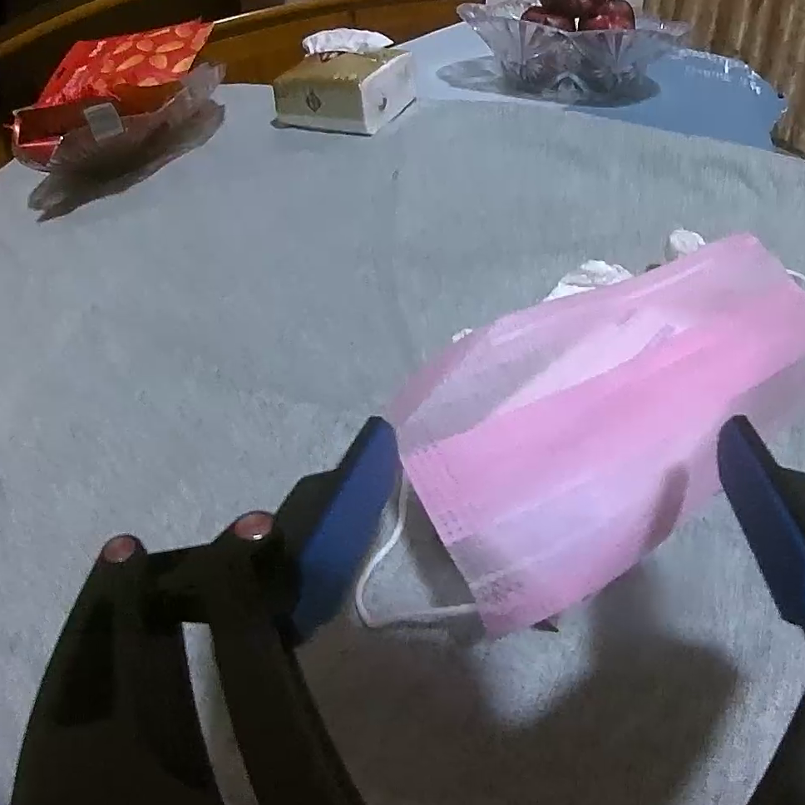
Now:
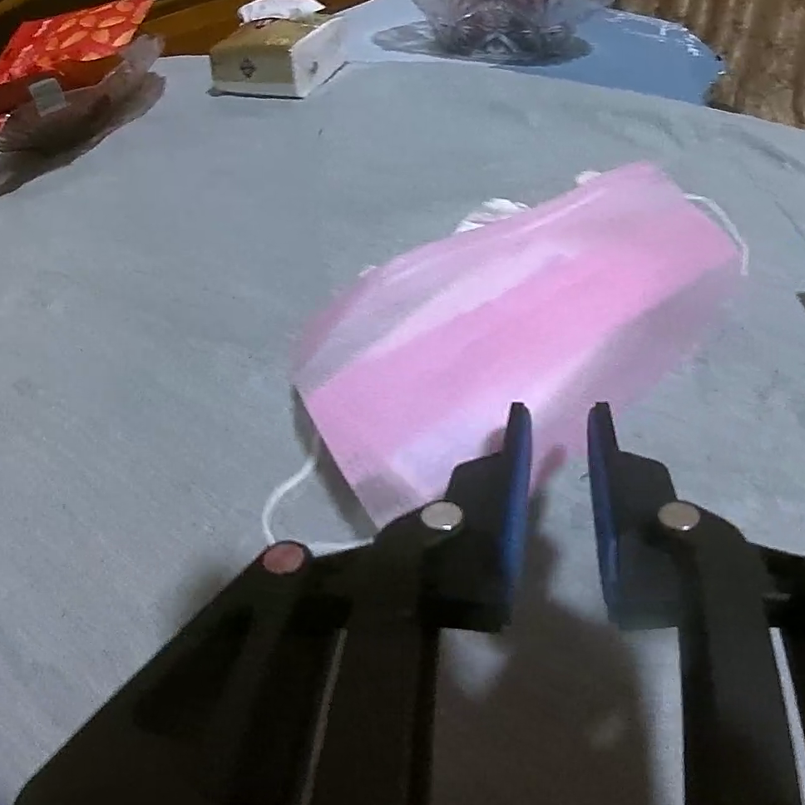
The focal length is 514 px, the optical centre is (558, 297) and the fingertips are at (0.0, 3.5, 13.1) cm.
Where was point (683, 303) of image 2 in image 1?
[785, 377]
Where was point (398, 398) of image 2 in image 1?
[510, 468]
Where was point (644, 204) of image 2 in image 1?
[749, 280]
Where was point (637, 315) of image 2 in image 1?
[745, 390]
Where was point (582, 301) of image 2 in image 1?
[693, 375]
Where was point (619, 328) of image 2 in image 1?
[728, 402]
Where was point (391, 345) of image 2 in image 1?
[500, 413]
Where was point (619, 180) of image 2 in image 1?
[722, 252]
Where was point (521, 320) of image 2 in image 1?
[635, 392]
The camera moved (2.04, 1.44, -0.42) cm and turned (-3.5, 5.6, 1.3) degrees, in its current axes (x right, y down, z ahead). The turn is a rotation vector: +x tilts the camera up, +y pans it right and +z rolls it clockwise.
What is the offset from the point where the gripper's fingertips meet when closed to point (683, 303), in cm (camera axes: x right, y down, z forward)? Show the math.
Same point in image 1: (785, 377)
Lens distortion: too large to triangulate
Depth ≈ 19.2 cm
Right of the camera = (x - centre x) × depth / focal length = (683 - 558) × 19.2 / 514 = 4.7 cm
Down from the camera = (y - centre y) × depth / focal length = (303 - 297) × 19.2 / 514 = 0.2 cm
From the fingertips = (right, down, depth) - fingertips = (4.7, 0.2, 19.2) - (0.0, 3.5, 13.1) = (4.7, -3.3, 6.1) cm
If I closed now, would that point be between the fingertips? no
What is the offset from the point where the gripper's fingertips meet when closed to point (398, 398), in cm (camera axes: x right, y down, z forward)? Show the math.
Same point in image 1: (510, 468)
Lens distortion: too large to triangulate
Depth ≈ 14.1 cm
Right of the camera ≈ -4.6 cm
Down from the camera ≈ 2.9 cm
From the fingertips = (right, down, depth) - fingertips = (-4.6, 2.9, 14.1) - (0.0, 3.5, 13.1) = (-4.6, -0.6, 1.0) cm
If I closed now, would that point be between the fingertips? maybe
